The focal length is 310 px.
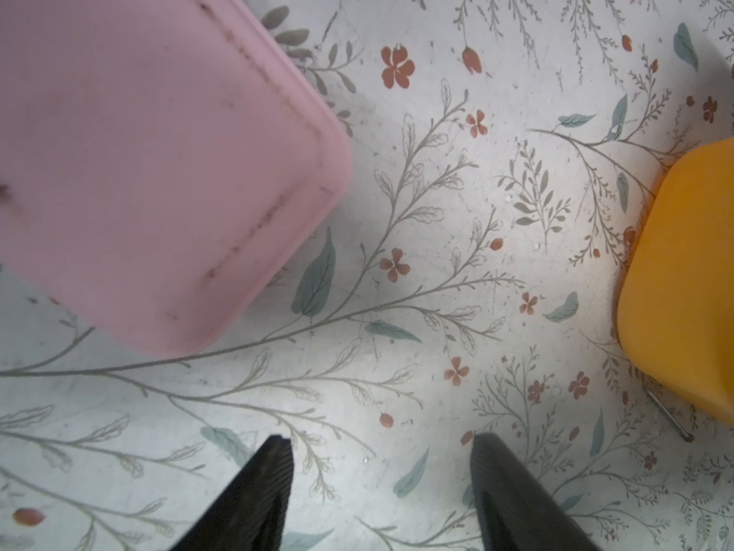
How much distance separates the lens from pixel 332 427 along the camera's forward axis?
0.138 metres

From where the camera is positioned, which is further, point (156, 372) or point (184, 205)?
point (156, 372)

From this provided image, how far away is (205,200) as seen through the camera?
0.087 metres

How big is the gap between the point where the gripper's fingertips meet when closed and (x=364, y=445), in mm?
54

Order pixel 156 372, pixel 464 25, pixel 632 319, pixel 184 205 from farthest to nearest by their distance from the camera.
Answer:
pixel 632 319 → pixel 464 25 → pixel 156 372 → pixel 184 205

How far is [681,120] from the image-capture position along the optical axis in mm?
194

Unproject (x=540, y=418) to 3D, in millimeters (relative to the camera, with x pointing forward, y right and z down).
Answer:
(178, 102, 79)

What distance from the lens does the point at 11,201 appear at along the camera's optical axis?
0.075m

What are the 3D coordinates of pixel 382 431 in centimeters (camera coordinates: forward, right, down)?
(14.6, 0.8, 6.9)

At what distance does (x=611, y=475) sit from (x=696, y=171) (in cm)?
18.9

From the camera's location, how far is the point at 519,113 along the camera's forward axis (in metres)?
0.154

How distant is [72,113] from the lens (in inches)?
3.01

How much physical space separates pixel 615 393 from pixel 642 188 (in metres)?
0.126

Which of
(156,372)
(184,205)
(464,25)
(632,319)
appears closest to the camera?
(184,205)

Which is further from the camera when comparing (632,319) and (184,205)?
(632,319)

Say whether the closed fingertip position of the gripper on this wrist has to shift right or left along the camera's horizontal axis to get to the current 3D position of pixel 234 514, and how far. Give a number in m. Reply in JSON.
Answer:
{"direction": "left", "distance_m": 0.031}

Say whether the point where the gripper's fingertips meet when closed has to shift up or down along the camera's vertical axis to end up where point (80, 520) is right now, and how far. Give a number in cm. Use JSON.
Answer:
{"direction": "down", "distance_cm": 3.0}

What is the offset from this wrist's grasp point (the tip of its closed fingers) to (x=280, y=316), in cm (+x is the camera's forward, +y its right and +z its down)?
(3.1, -3.8, -3.5)

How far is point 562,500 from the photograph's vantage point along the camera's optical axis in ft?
0.626

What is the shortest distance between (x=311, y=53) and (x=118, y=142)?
7.6 cm

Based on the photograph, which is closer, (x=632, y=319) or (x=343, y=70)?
(x=343, y=70)

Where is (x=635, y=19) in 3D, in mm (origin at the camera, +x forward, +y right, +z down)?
(173, 156, -139)

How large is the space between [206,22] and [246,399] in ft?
0.384

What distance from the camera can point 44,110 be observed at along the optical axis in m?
0.075

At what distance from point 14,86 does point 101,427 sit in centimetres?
9.8

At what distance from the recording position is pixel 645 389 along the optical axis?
0.685 feet

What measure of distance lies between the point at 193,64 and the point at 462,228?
0.118 meters
